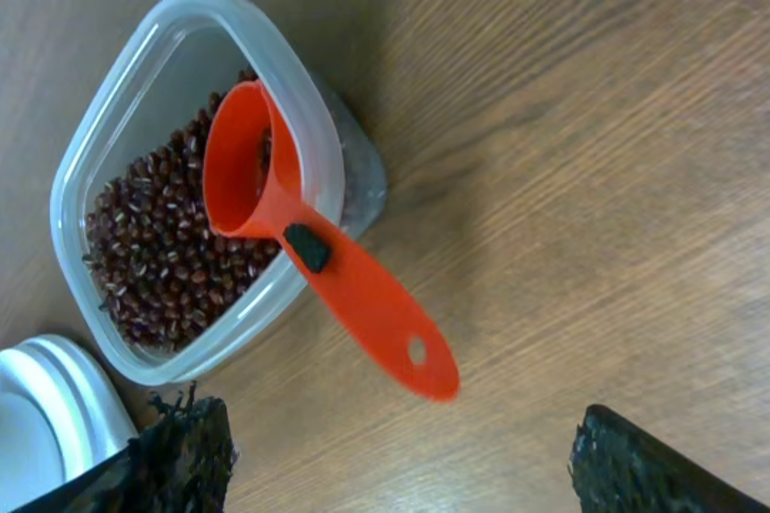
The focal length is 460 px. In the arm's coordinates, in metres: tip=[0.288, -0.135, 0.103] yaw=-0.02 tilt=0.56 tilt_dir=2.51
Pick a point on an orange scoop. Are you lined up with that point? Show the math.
Orange scoop: at (389, 328)
Going straight down, the gripper lands at: (445, 391)
Offset right in the picture: about -0.017 m
Offset up in the picture: about 0.013 m
Picture right, in the arm's axes = (cos(yaw), sin(yaw)) = (cos(-0.02), sin(-0.02)) = (1.000, -0.020)
Picture up, in the arm's axes = (-sin(yaw), cos(yaw)) = (0.020, 1.000)
Move = offset right * picture right + offset up * picture up = -0.017 * (1.000, -0.020) + 0.013 * (0.020, 1.000) = (-0.017, 0.013) m
Goal = tip + move = (0.288, -0.135) + (-0.017, 0.013) = (0.271, -0.122) m
Length of the move = sqrt((-0.017)^2 + 0.013^2) = 0.021 m
Lined up (within 0.02 m)? 0.021 >= 0.02, so no
